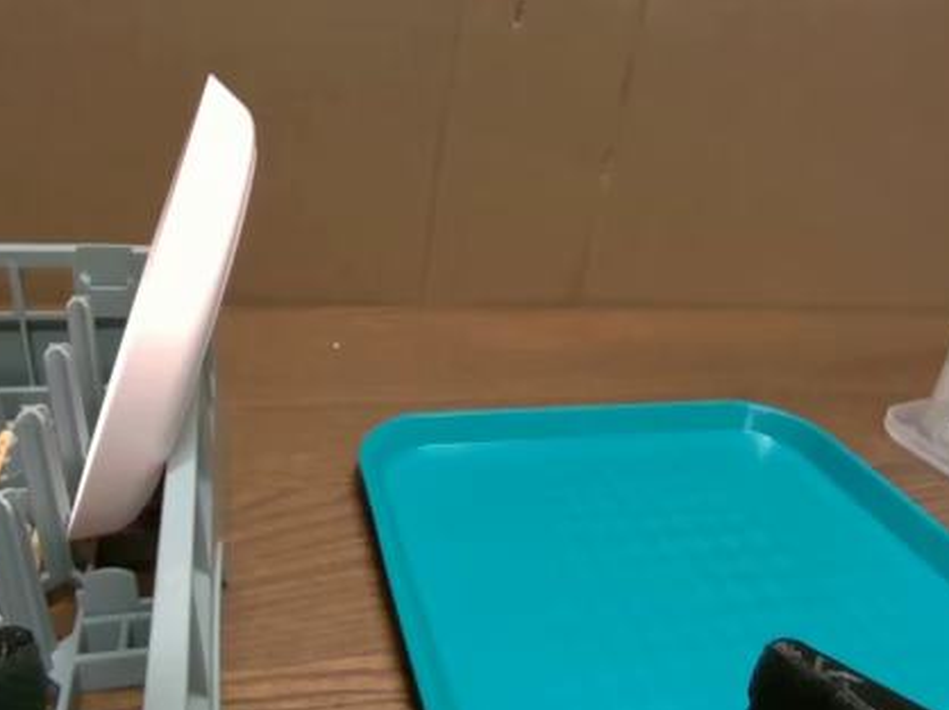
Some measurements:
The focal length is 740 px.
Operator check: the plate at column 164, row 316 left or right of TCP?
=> Left
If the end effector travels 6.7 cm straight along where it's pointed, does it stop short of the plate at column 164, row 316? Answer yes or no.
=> Yes
